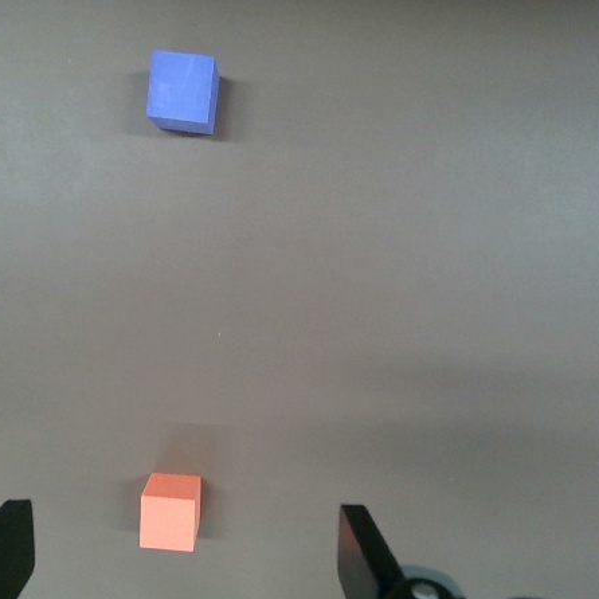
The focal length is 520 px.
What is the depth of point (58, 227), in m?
0.577
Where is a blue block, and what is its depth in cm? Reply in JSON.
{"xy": [184, 79], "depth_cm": 48.8}
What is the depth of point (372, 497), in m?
0.617
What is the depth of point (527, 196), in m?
0.544
